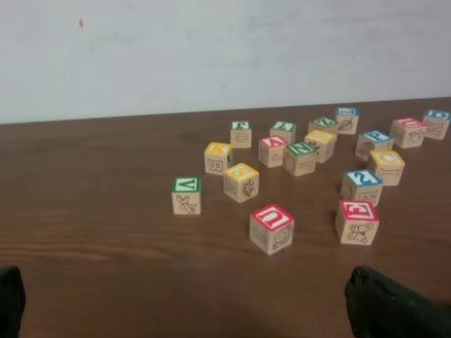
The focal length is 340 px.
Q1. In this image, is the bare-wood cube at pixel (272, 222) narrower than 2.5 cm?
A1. nope

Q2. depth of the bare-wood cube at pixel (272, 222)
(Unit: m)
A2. The camera is 0.308 m from the bare-wood cube at pixel (272, 222).

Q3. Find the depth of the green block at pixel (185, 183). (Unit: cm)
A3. Somewhere near 37.0 cm.

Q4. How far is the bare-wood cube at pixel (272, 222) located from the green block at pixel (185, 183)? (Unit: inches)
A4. Roughly 4.2 in.

